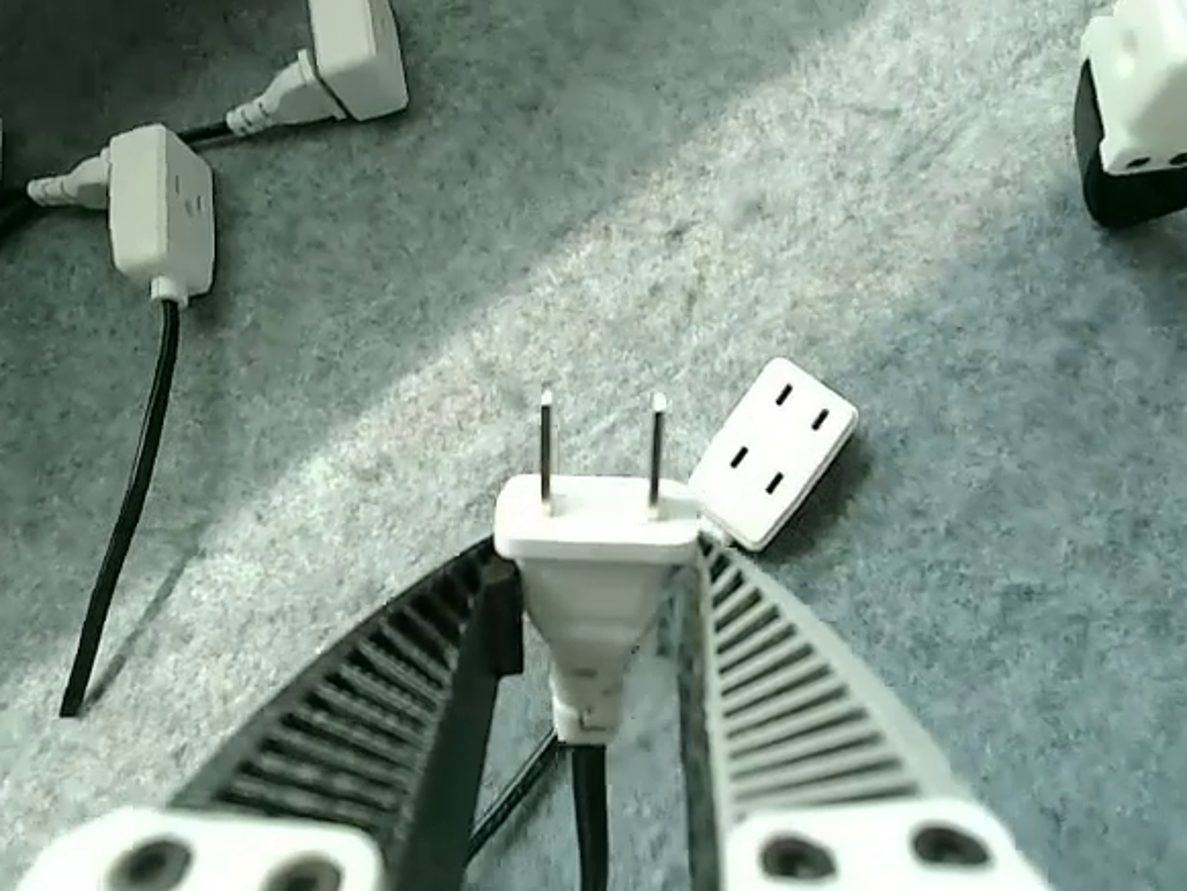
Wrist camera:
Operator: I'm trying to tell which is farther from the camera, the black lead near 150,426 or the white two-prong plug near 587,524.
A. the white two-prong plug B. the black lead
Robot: B. the black lead
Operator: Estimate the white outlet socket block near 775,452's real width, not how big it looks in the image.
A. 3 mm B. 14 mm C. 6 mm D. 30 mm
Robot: D. 30 mm
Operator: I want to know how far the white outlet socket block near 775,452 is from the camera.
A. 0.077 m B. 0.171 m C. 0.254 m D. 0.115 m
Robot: C. 0.254 m
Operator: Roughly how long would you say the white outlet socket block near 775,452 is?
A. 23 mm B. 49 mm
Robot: B. 49 mm
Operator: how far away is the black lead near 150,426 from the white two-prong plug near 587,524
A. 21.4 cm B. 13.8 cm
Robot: A. 21.4 cm
